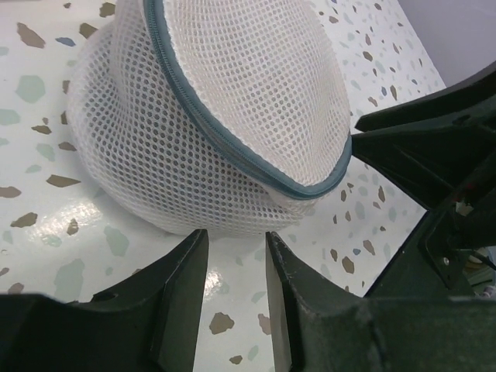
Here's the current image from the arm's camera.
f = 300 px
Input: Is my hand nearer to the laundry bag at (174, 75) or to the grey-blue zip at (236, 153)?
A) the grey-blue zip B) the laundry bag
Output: A)
